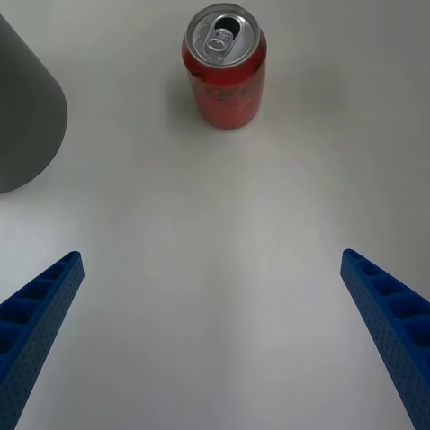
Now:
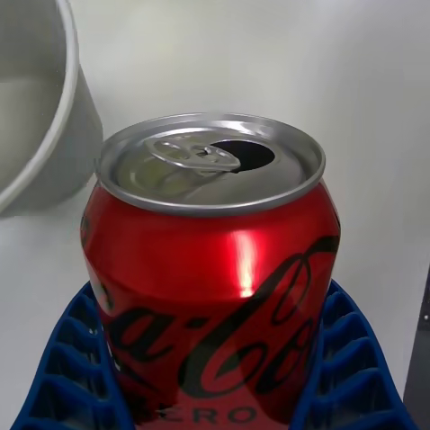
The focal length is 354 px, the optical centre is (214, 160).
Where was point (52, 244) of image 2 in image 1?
[40, 213]
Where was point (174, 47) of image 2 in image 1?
out of view
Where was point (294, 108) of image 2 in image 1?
[250, 0]
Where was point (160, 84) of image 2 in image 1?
[106, 29]
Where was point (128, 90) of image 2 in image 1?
[77, 46]
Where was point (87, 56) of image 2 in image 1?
[32, 31]
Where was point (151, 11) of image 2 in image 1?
out of view
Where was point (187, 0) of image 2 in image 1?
out of view
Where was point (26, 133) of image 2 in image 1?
out of view
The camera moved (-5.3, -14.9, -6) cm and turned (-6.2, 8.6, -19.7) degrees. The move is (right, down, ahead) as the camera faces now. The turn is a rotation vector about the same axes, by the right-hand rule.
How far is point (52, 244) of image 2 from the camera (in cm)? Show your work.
Match in image 1: (40, 213)
Lens distortion: small
With the camera's turn undone = (40, 213) rotated by (6.2, -8.6, 19.7) degrees = (-33, 101)
Disparity in y = 101 − 244 = -143 px
Pixels from centre = 101 − 160 = -59 px
Depth = (focal length × move down − pixels from centre × move ahead) ÷ disparity = (354 × (-14.9) − (-59) × (-6)) ÷ (-143) = (-5274.6 − 354) ÷ (-143) = -5628.6 ÷ (-143) = 39.4 cm
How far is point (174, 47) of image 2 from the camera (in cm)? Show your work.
Match in image 1: out of view, so can't triangulate
Depth ≈ 45.0 cm
